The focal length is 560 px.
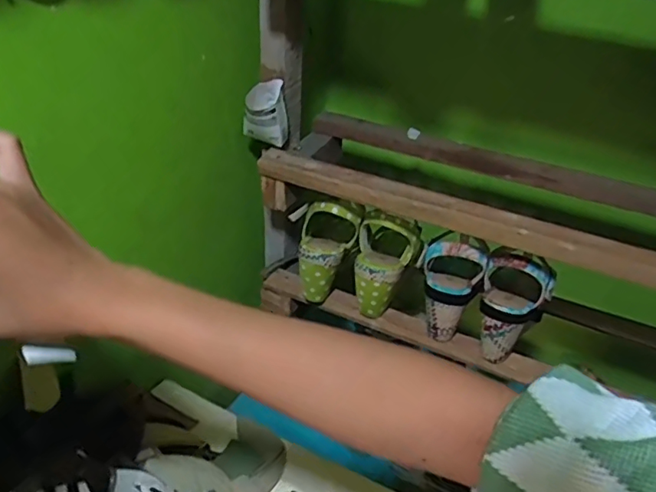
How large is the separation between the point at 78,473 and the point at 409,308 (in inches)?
29.78

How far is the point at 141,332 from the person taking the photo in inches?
11.64

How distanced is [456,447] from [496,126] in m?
0.75

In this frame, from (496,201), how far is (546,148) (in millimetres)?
121

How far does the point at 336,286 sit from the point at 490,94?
0.42 m

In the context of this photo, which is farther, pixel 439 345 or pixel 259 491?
pixel 439 345

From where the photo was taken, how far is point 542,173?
0.71 meters

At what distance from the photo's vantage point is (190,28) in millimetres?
620

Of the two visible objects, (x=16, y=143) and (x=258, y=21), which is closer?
(x=16, y=143)

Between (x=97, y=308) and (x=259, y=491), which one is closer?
(x=97, y=308)

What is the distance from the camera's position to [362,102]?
3.276 feet

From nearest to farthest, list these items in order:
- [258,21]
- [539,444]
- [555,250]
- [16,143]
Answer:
1. [539,444]
2. [16,143]
3. [555,250]
4. [258,21]

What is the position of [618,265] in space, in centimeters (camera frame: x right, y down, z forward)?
(30.0, 2.0, 57.5)

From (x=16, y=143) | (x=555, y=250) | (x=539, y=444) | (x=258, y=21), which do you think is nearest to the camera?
(x=539, y=444)

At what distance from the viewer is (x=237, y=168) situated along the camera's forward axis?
0.79m

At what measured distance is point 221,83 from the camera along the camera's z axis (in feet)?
2.30

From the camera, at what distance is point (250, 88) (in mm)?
733

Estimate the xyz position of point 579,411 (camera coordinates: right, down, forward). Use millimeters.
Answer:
(123, 81, 273)

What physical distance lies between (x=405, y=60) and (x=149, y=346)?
0.81 metres

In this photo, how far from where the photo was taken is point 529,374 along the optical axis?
0.71m

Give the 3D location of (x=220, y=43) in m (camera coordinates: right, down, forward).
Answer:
(-0.128, -0.241, 0.663)

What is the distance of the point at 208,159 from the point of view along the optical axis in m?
0.73

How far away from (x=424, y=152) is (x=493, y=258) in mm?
188
